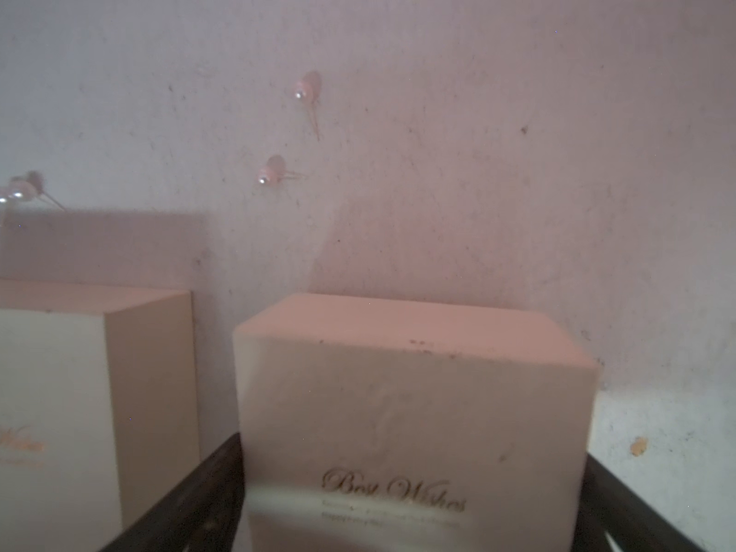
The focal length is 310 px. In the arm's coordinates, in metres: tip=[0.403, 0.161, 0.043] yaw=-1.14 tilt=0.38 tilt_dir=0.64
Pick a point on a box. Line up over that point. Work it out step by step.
Box: pixel (414, 481)
Where the gripper would land: (400, 451)
Gap right in the image ~ 0.005 m
Gap up in the image ~ 0.003 m
Image right, in the arm's axes = (cos(yaw), sin(yaw)) = (cos(-1.14), sin(-1.14)) = (0.418, -0.909)
Image up, in the arm's axes = (-sin(yaw), cos(yaw)) = (0.909, 0.418)
Move = gap right * image right + gap up * image up = 0.005 * (0.418, -0.909) + 0.003 * (0.909, 0.418) = (0.005, -0.003) m
New position = tip + move = (0.403, 0.161) + (0.005, -0.003) = (0.408, 0.158) m
Distance to move = sqrt(0.005**2 + (-0.003)**2) = 0.006 m
Lined up before moving (within 0.02 m)? 0.006 < 0.02, so yes
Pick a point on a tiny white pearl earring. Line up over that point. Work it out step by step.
Tiny white pearl earring: pixel (307, 90)
Where the gripper would land: (400, 451)
Gap right in the image ~ -0.036 m
Gap up in the image ~ 0.110 m
Image right, in the arm's axes = (cos(yaw), sin(yaw)) = (cos(-1.14), sin(-1.14)) = (0.418, -0.909)
Image up, in the arm's axes = (-sin(yaw), cos(yaw)) = (0.909, 0.418)
Move = gap right * image right + gap up * image up = -0.036 * (0.418, -0.909) + 0.110 * (0.909, 0.418) = (0.085, 0.079) m
New position = tip + move = (0.403, 0.161) + (0.085, 0.079) = (0.488, 0.240) m
Distance to move = sqrt(0.085**2 + 0.079**2) = 0.116 m
Lined up before moving (within 0.02 m)? 0.116 >= 0.02, so no
